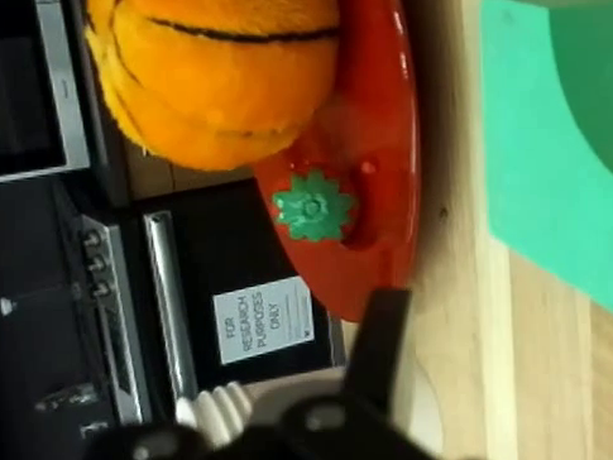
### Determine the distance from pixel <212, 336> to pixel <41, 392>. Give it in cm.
Approx. 71.6 cm

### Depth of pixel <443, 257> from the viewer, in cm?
Approx. 41.7 cm

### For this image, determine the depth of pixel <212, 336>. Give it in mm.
Approx. 3062 mm

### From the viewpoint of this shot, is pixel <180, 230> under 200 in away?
Yes

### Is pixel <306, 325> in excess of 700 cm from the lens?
No

